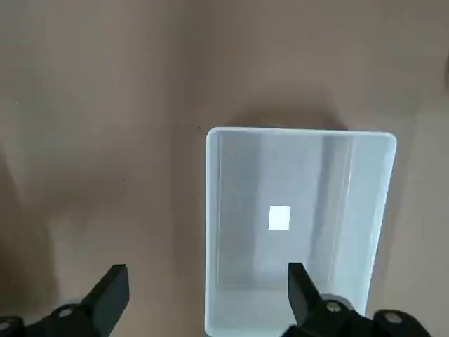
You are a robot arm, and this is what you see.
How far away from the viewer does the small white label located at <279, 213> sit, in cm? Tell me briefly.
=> Looking through the camera, the small white label located at <279, 213> is about 46.6 cm away.
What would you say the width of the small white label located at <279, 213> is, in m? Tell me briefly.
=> The small white label located at <279, 213> is approximately 0.035 m in width.
